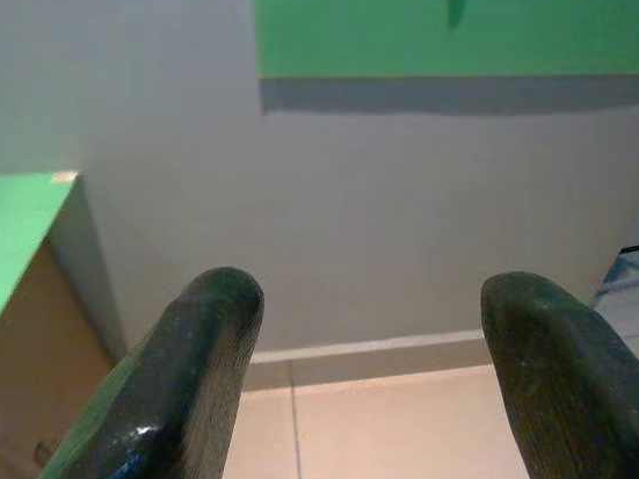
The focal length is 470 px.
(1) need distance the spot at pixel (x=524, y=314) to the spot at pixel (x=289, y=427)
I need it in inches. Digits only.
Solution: 35.6
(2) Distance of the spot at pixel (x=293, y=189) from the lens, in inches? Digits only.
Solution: 26.5
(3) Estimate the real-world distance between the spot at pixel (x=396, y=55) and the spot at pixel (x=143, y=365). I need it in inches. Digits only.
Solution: 21.3
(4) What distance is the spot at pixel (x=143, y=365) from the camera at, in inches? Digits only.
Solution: 2.5
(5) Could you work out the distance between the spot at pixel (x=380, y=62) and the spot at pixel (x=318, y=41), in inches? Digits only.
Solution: 3.0
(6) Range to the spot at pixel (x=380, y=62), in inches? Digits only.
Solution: 21.4
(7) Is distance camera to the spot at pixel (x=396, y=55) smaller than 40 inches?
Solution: Yes.
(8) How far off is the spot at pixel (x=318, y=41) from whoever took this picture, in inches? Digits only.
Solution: 20.7
